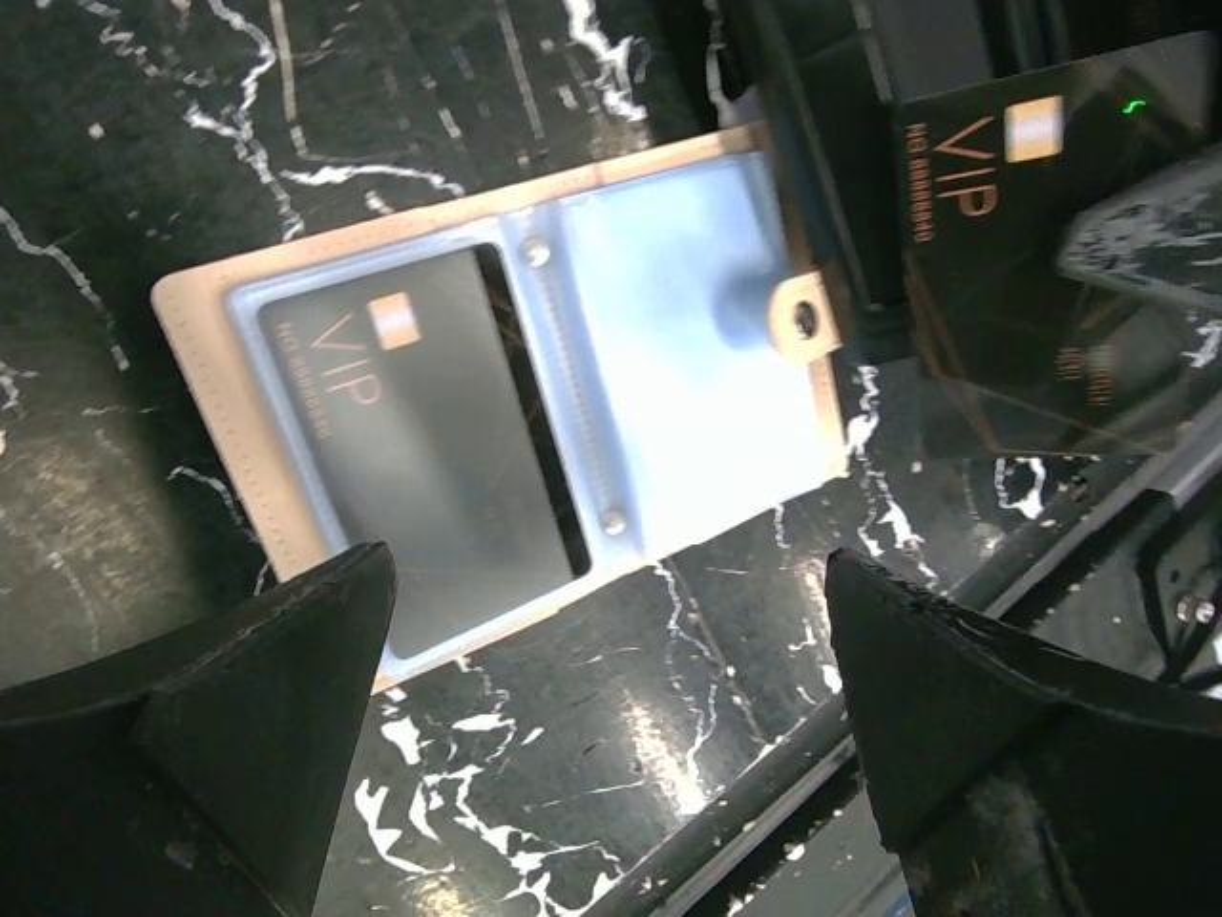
- Set the gripper width for the black VIP credit card at (405, 363): how wide is it (metres)?
- 0.052 meters.
- What is the real-world size of the black VIP credit card at (405, 363) at its longest (metres)?
- 0.085 meters.
